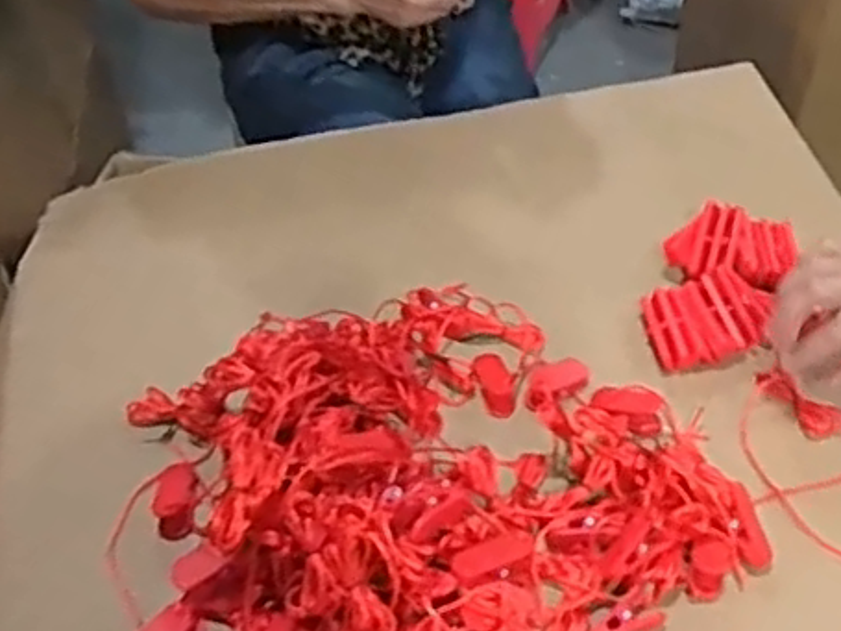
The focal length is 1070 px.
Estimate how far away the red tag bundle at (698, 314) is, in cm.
75.1
